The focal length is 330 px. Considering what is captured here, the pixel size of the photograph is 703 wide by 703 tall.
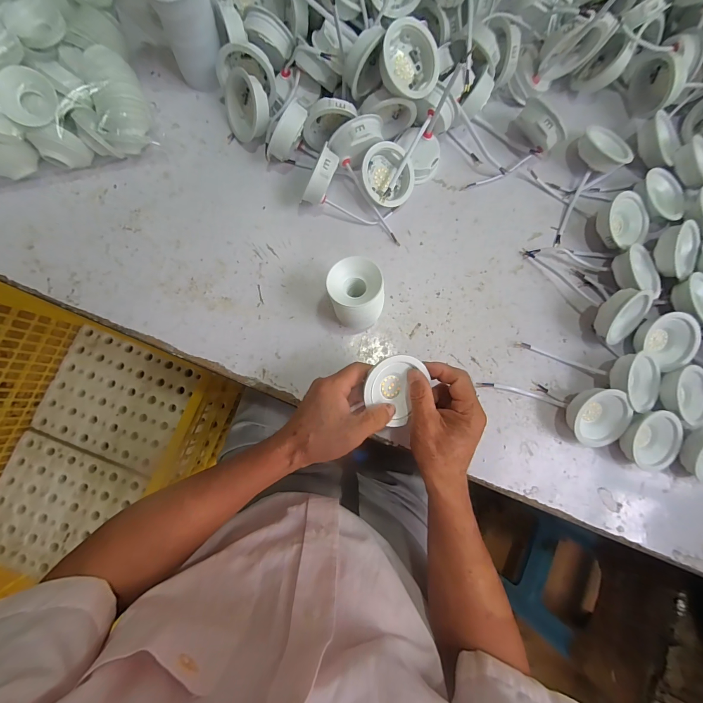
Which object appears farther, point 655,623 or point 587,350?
point 655,623

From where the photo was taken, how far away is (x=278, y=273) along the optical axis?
0.418m

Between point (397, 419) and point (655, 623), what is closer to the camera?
point (397, 419)

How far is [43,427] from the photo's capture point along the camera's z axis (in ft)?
3.351

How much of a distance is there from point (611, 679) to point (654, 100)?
3.396ft

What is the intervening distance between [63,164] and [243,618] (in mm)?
532

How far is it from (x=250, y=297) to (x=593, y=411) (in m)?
0.438

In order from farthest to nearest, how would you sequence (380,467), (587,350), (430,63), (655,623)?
(655,623) → (380,467) → (587,350) → (430,63)

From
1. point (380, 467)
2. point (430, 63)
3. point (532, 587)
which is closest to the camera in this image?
point (430, 63)

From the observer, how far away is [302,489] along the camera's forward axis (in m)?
0.407

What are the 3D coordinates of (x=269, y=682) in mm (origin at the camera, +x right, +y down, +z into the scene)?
(-49, 198, 198)

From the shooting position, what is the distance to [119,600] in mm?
265

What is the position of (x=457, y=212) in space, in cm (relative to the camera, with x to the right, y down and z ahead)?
(14.1, -18.5, 44.2)

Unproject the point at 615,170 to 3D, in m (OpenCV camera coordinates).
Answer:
(0.358, -0.245, 0.450)

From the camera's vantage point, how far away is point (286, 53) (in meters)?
0.412

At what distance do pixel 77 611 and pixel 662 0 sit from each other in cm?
87.1

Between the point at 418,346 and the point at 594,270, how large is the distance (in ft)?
0.853

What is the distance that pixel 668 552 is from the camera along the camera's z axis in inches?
15.54

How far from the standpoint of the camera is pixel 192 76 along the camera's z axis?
43.2 cm

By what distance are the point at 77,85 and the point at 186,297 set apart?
0.262 meters

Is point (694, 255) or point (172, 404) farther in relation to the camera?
point (172, 404)

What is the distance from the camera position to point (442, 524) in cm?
32.3

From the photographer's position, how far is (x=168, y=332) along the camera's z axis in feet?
1.323
